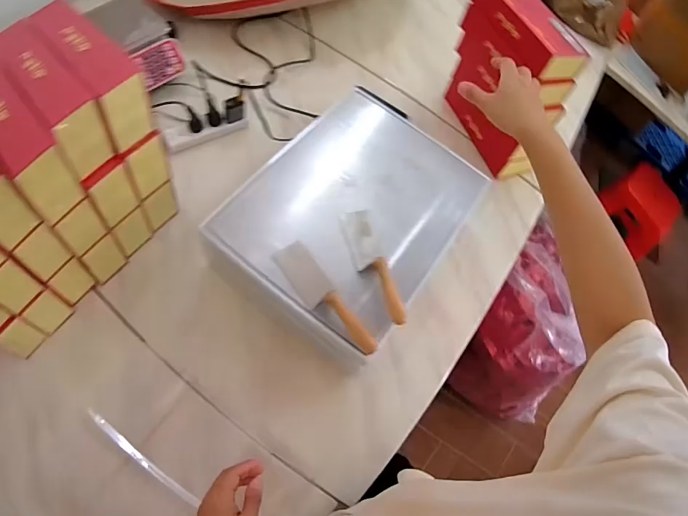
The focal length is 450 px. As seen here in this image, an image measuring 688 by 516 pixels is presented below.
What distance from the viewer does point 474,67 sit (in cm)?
87.0

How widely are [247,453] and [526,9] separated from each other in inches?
36.06

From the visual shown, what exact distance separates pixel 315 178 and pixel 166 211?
265 mm

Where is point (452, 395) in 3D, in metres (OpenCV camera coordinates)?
(0.359, 0.465, 1.423)

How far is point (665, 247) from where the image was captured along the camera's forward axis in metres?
1.974

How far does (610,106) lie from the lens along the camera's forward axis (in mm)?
1763

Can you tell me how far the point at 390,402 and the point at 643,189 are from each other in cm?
146.1

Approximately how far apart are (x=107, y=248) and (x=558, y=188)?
62.9 centimetres

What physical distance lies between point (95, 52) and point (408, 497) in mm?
594

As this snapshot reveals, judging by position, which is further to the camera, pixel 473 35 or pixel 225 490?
pixel 473 35

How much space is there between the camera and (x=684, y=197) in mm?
2019

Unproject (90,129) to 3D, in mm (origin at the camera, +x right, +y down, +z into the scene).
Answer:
(-301, -145, 453)

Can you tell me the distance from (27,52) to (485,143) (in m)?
0.900

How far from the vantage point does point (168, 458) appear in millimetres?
617

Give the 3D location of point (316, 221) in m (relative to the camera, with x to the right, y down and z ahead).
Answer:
(-0.041, -0.055, 0.675)

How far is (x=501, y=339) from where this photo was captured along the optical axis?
3.582 ft

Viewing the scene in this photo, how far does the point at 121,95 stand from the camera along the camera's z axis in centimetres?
45.2

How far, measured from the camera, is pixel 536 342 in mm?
1015

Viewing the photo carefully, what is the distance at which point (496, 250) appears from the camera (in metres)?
0.865
